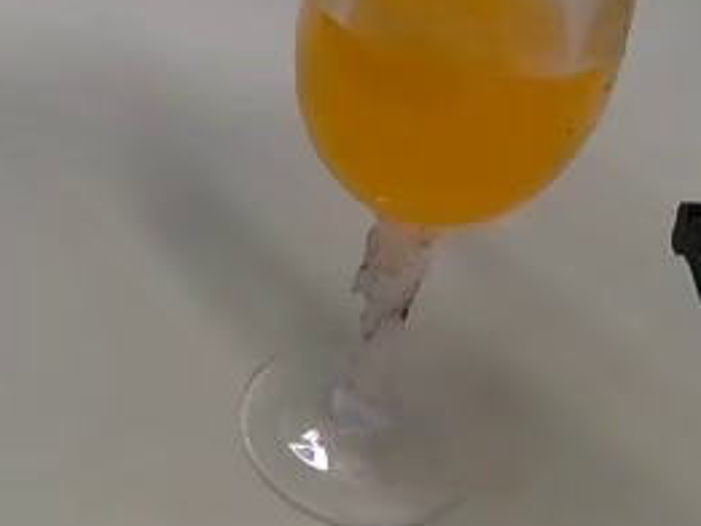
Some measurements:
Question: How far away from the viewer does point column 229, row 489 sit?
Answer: 0.29 meters

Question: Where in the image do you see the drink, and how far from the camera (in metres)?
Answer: column 447, row 68, 0.21 meters

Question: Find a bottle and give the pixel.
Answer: I can't find the bottle in this picture.

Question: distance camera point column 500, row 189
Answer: 0.24 meters

